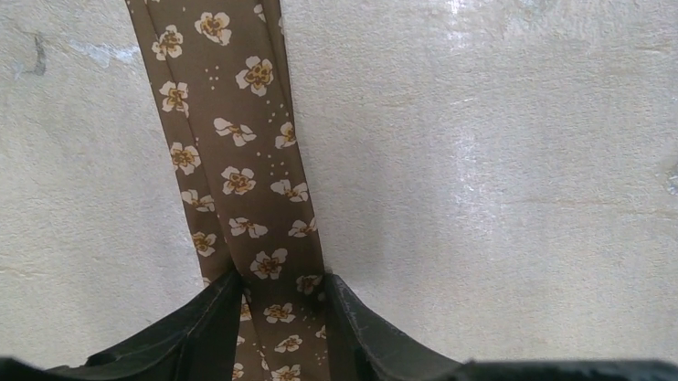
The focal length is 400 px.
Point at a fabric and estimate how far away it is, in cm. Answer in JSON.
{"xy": [209, 36], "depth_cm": 11.5}
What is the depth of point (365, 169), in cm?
13.7
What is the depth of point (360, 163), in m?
0.136
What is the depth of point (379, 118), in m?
0.130
